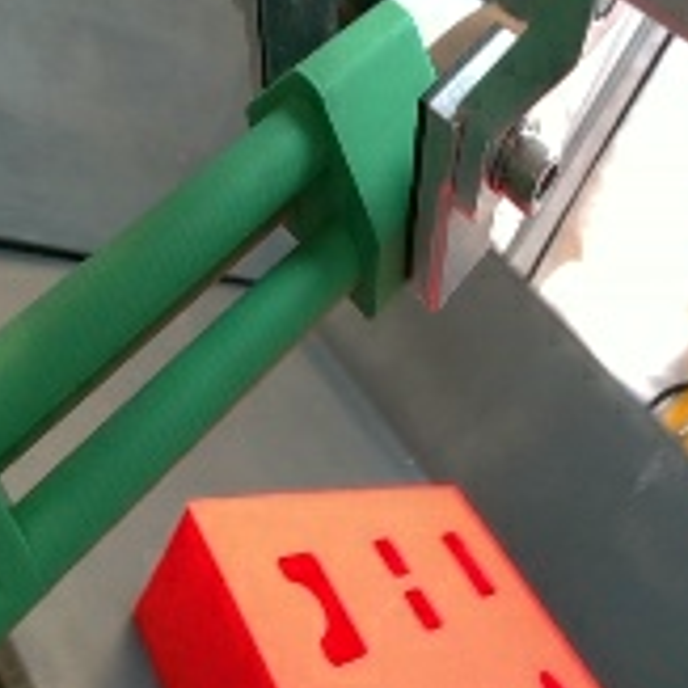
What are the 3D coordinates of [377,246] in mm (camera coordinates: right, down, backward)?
(6, -14, -123)

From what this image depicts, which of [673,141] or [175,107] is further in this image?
[673,141]

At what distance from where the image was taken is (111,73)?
1.508 feet

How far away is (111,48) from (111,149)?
5.7 cm

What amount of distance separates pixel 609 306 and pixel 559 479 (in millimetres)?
141

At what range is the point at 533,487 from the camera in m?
0.527

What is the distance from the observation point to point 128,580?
289 mm

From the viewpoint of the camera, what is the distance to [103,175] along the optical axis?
1.467 feet

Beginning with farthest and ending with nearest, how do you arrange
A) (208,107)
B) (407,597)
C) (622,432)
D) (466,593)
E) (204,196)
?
1. (208,107)
2. (622,432)
3. (466,593)
4. (407,597)
5. (204,196)

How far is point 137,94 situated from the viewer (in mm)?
480

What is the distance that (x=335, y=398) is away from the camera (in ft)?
1.797

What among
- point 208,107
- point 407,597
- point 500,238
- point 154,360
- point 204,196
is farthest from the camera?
point 500,238

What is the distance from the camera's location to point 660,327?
1.888 feet

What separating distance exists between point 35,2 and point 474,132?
39.9 centimetres

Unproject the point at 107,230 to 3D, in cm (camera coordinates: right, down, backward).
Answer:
(-16.2, -5.9, -44.7)

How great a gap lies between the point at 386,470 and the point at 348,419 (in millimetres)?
44

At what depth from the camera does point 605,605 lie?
49.8cm

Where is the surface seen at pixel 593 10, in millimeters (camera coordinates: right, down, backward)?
(36, -37, -95)

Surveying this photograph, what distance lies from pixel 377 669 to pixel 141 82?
1.198 ft

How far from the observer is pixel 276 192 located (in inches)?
4.51

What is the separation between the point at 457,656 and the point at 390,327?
299mm

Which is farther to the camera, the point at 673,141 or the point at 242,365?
the point at 673,141

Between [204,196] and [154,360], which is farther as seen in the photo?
[154,360]
